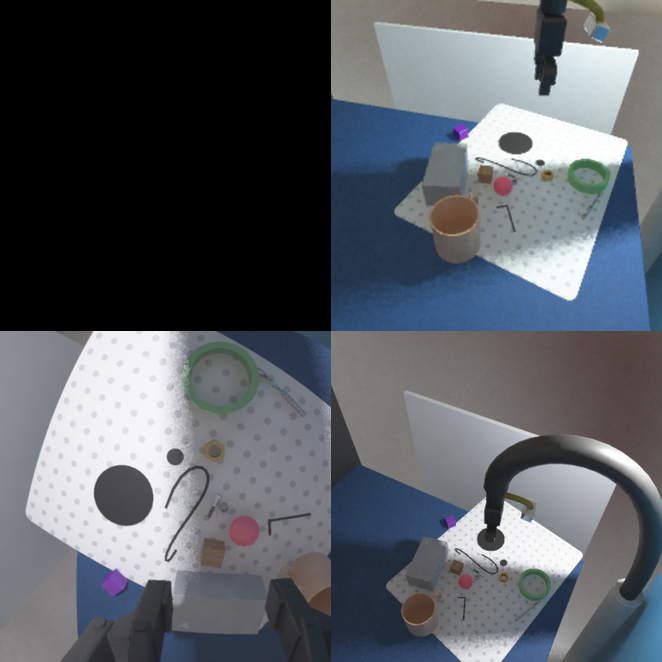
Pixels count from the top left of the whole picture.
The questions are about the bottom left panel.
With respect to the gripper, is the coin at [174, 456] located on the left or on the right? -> Left.
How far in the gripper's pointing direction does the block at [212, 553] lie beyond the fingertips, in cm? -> 20.8 cm.
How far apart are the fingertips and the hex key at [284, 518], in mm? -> 265 mm.
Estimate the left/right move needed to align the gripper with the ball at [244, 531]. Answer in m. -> Right by 0.048 m.
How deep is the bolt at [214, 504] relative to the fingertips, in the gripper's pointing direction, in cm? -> 23.0 cm.
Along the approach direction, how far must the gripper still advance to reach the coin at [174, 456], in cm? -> 23.7 cm.
